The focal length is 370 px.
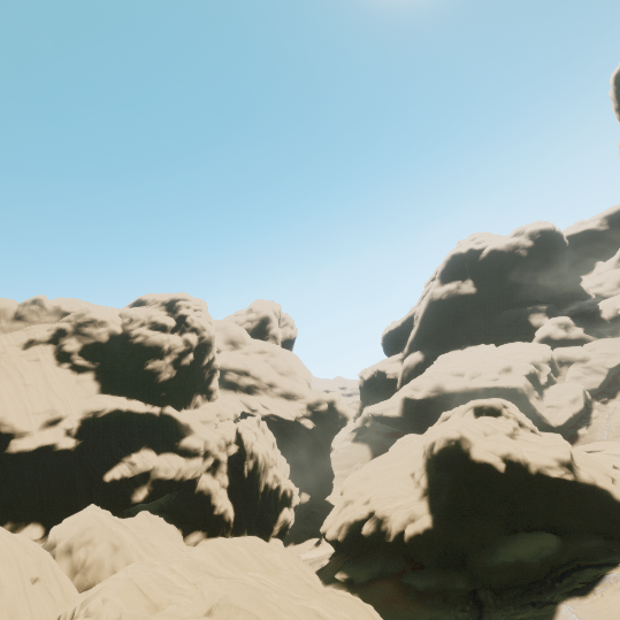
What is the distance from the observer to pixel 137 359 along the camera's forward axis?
4489 centimetres

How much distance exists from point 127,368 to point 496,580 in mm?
42118

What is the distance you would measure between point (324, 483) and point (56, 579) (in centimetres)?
5175

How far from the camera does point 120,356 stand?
4686 centimetres

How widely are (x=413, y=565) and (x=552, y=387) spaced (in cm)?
4735

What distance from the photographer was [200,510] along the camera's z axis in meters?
37.6

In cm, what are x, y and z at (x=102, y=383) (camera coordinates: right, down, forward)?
(-2439, 870, 4273)

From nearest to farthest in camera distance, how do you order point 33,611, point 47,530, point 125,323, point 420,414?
point 33,611
point 47,530
point 125,323
point 420,414

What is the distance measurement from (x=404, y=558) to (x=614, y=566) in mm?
15268

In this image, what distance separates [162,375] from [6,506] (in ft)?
58.8

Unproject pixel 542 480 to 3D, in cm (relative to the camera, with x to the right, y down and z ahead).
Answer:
(1926, 1418, 3103)

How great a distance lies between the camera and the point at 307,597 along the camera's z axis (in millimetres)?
15061

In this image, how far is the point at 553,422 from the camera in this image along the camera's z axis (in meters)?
57.7

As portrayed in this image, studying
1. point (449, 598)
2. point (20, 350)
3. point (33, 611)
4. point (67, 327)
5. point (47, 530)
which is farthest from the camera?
point (67, 327)

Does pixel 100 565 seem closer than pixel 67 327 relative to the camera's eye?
Yes

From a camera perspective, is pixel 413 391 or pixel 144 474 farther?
pixel 413 391

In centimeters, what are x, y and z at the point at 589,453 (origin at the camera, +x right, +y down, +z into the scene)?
(3774, 1951, 5066)

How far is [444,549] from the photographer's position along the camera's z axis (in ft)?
99.5

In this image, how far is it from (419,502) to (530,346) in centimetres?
5616

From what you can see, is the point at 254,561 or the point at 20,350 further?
the point at 20,350

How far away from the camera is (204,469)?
39.5 meters

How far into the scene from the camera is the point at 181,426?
42377mm

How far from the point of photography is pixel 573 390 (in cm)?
6213
